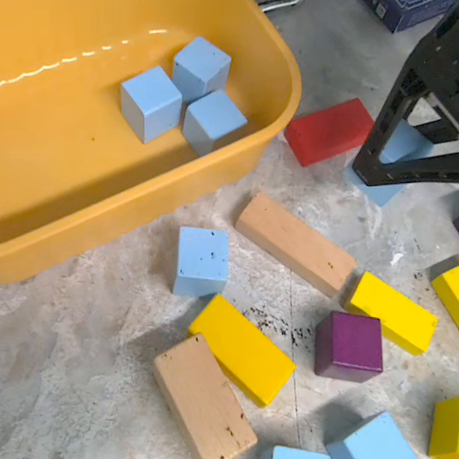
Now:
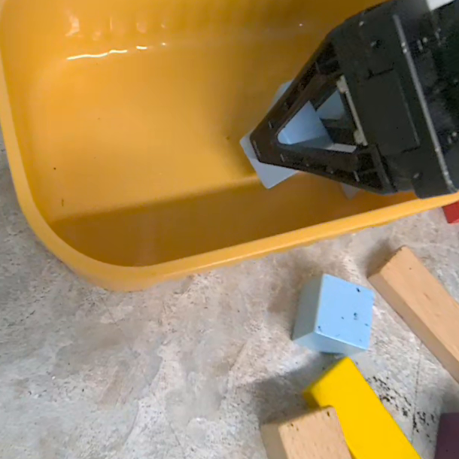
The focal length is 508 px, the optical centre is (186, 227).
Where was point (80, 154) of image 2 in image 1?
out of view
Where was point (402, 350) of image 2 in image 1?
[273, 280]
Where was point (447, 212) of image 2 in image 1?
[297, 156]
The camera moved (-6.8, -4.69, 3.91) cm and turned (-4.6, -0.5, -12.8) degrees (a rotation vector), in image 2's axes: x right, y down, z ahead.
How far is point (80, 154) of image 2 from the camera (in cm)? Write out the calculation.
Match in image 1: out of view, so can't triangulate
Depth ≈ 28.5 cm
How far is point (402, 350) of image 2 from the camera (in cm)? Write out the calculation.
Match in image 1: (273, 280)
Lens distortion: small, but non-square pixels can throw off triangulation
Depth ≈ 28.5 cm
